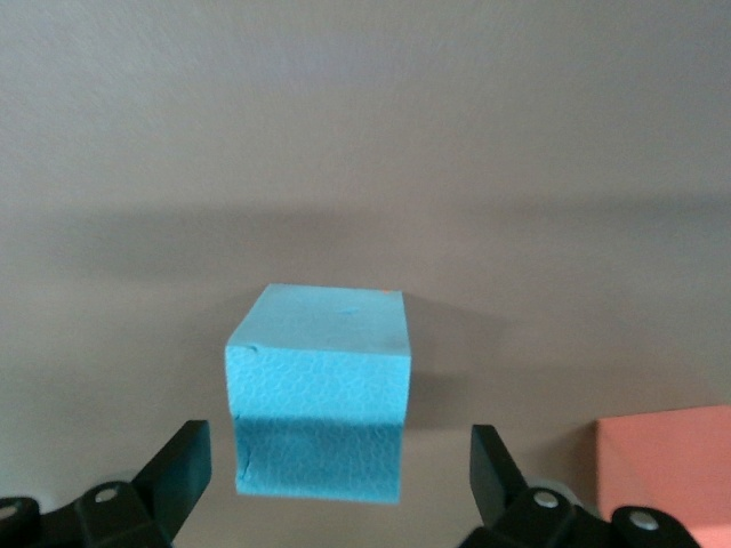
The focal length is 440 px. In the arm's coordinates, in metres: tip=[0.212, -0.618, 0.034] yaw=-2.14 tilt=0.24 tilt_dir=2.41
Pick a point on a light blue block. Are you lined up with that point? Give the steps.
Light blue block: at (321, 389)
Going straight down, the gripper lands at: (341, 446)
Error right in the picture ≈ -0.004 m
Error up in the picture ≈ 0.034 m
Picture right, in the arm's axes = (cos(yaw), sin(yaw)) = (cos(-2.14), sin(-2.14)) = (-0.539, -0.842)
Picture up, in the arm's axes = (-sin(yaw), cos(yaw)) = (0.842, -0.539)
Move = error right × picture right + error up × picture up = -0.004 × (-0.539, -0.842) + 0.034 × (0.842, -0.539) = (0.031, -0.015) m
New position = tip + move = (0.212, -0.618) + (0.031, -0.015) = (0.243, -0.633) m
Distance to move = √(0.031² + (-0.015)²) = 0.034 m
Lined up (within 0.02 m)? 0.034 ≥ 0.02, so no
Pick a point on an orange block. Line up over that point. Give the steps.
Orange block: at (669, 475)
Going straight down, the gripper lands at: (341, 446)
Error right in the picture ≈ 0.129 m
Error up in the picture ≈ -0.021 m
Picture right, in the arm's axes = (cos(yaw), sin(yaw)) = (cos(-2.14), sin(-2.14)) = (-0.539, -0.842)
Picture up, in the arm's axes = (-sin(yaw), cos(yaw)) = (0.842, -0.539)
Move = error right × picture right + error up × picture up = 0.129 × (-0.539, -0.842) + (-0.021) × (0.842, -0.539) = (-0.087, -0.097) m
New position = tip + move = (0.212, -0.618) + (-0.087, -0.097) = (0.125, -0.715) m
Distance to move = √((-0.087)² + (-0.097)²) = 0.130 m
Lined up before the move (within 0.02 m)? 0.130 ≥ 0.02, so no
